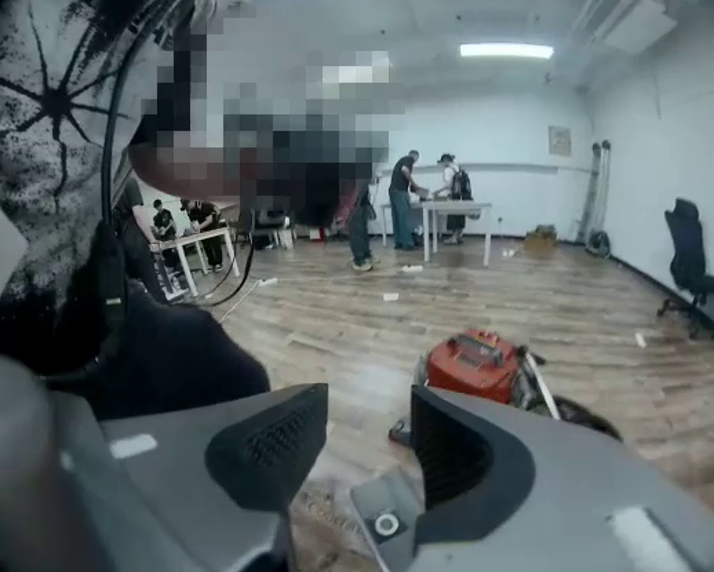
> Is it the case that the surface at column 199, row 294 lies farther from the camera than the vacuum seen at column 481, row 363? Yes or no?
Yes.
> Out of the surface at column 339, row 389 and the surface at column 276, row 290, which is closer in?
The surface at column 339, row 389.
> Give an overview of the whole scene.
This is a white-walled room with a wood-look floor, seen past the two dark-padded jaws of a gripper. Several people stand or work around white tables in the background, and a red machine sits on the floor nearby. A black office chair is on the right, and someone close to the camera fills the upper left, with part of the view pixelated.
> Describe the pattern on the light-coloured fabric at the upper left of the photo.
It has black splatters and a dark spot with thin lines radiating outward from it.
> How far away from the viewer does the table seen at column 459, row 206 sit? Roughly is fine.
7 ft.
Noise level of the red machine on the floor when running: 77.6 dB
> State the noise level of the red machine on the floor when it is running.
The red machine's noise level when running is 77.6 dB.
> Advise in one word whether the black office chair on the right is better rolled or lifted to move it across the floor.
Rolled
